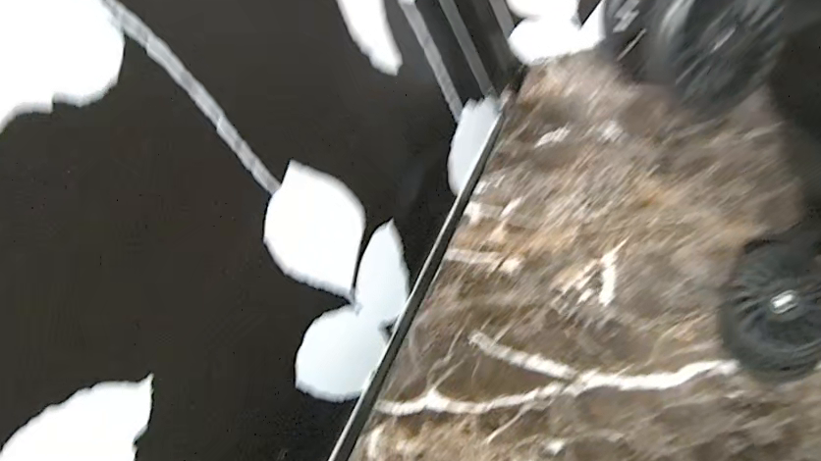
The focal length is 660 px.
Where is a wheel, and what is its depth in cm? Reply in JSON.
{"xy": [784, 306], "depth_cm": 29.8}
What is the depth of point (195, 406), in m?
0.377
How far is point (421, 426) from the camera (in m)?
0.391
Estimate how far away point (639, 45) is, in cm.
22.5
